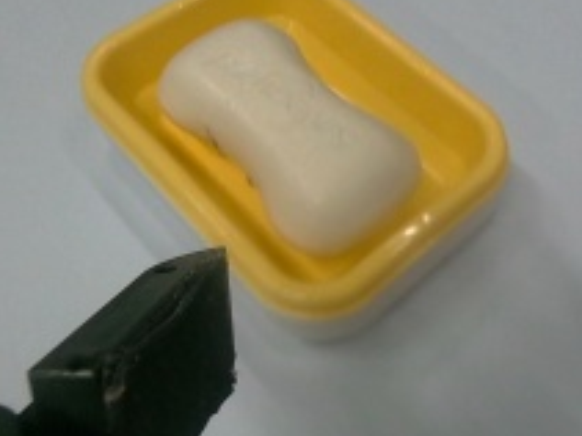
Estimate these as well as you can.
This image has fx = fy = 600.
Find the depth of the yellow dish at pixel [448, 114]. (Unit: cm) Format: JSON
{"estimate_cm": 19.5}
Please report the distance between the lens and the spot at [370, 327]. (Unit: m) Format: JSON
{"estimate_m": 0.193}
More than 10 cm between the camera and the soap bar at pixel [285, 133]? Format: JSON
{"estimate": true}
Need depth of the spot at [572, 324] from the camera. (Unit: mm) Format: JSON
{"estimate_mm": 183}
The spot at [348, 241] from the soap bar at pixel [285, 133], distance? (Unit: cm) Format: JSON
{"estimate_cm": 3.8}
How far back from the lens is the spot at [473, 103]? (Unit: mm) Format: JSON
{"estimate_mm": 188}
